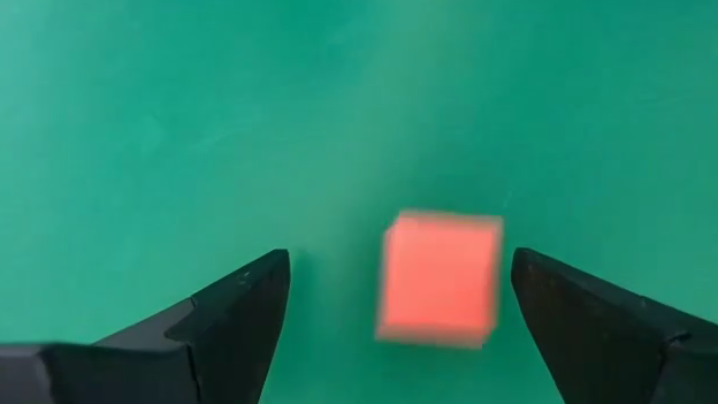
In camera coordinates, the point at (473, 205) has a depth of 0.123 m.
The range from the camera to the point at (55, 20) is 0.139 m.
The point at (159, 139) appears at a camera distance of 0.131 m.
